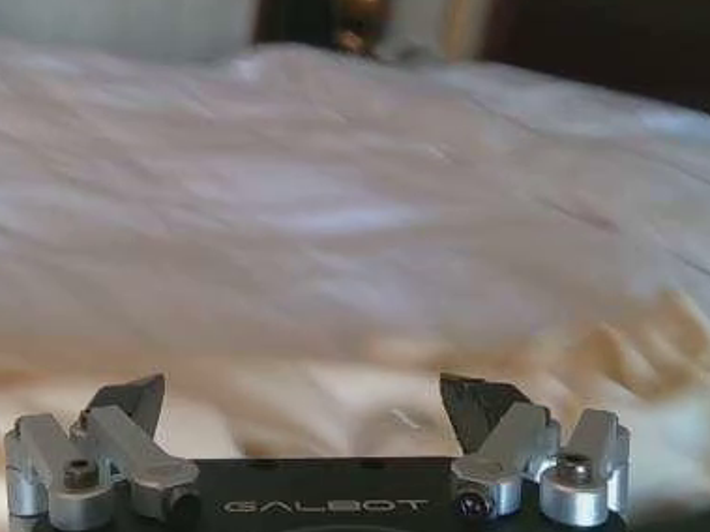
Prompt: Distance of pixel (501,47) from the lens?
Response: 246.5 centimeters

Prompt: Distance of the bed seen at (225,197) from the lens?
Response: 79.0 centimeters

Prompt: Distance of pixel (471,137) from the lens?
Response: 119.1 centimeters

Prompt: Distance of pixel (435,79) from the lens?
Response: 192.6 centimeters

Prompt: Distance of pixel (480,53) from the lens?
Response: 254.3 centimeters

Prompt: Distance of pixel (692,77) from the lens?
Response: 197.8 centimeters

